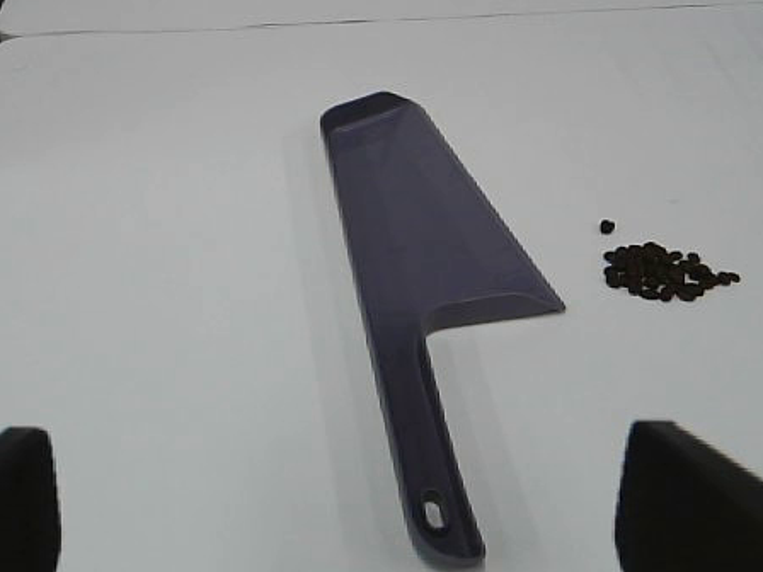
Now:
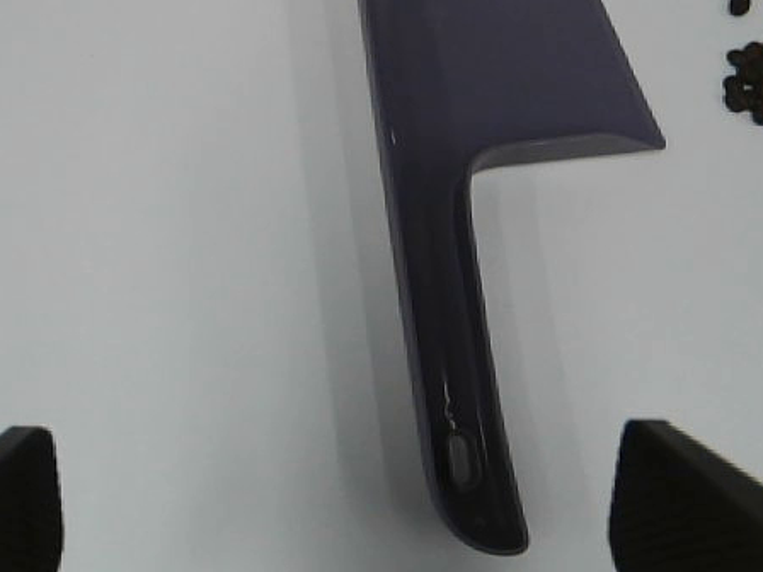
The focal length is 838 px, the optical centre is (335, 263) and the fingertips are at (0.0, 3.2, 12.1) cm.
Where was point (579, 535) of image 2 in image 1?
[531, 568]
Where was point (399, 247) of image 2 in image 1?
[379, 378]
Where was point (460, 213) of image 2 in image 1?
[422, 353]
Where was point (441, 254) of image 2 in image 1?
[410, 379]
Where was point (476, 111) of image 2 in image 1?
[428, 294]
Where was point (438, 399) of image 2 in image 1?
[413, 470]
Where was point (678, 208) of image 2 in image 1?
[583, 348]
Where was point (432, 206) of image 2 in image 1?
[401, 351]
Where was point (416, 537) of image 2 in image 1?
out of view
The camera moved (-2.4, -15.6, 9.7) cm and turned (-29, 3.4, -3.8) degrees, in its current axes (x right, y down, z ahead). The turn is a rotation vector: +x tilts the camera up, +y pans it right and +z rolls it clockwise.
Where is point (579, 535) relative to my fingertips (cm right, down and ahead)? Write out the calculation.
Match in image 1: (531, 568)
Lens distortion: small
Without the rotation = (531, 568) rotated by (29, -3.4, 3.8) degrees = (464, 139)
Parallax in y = 139 − 535 = -396 px
Pixels from centre = 139 − 263 = -124 px
Depth = (focal length × move down − pixels from centre × move ahead) ÷ parallax = (838 × (-15.6) − (-124) × 9.7) ÷ (-396) = (-13072.8 − (-1202.8)) ÷ (-396) = -11870 ÷ (-396) = 30.0 cm
Right of the camera = (x − centre x) × depth ÷ focal length = (579 − 335) × 30.0 ÷ 838 = 8.7 cm
Down from the camera = (y − centre y) × depth ÷ focal length = (535 − 263) × 30.0 ÷ 838 = 9.7 cm
Offset = (right, down, depth) − fingertips = (8.7, 9.7, 30.0) − (0.0, 3.2, 12.1) = (8.7, 6.5, 17.9) cm
Would the fingertips close on that exact spot? no
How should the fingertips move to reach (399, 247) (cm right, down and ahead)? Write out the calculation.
Match in image 1: (379, 378)
Lens distortion: small
Without the rotation = (379, 378) rotated by (29, -3.4, 3.8) degrees = (336, -60)
Parallax in y = -60 − 247 = -307 px
Pixels from centre = -60 − 263 = -323 px
Depth = (focal length × move down − pixels from centre × move ahead) ÷ parallax = (838 × (-15.6) − (-323) × 9.7) ÷ (-307) = (-13072.8 − (-3133.1)) ÷ (-307) = -9939.7 ÷ (-307) = 32.4 cm
Right of the camera = (x − centre x) × depth ÷ focal length = (399 − 335) × 32.4 ÷ 838 = 2.5 cm
Down from the camera = (y − centre y) × depth ÷ focal length = (247 − 263) × 32.4 ÷ 838 = -0.6 cm
Offset = (right, down, depth) − fingertips = (2.5, -0.6, 32.4) − (0.0, 3.2, 12.1) = (2.5, -3.8, 20.3) cm
Would the fingertips close on that exact spot? no
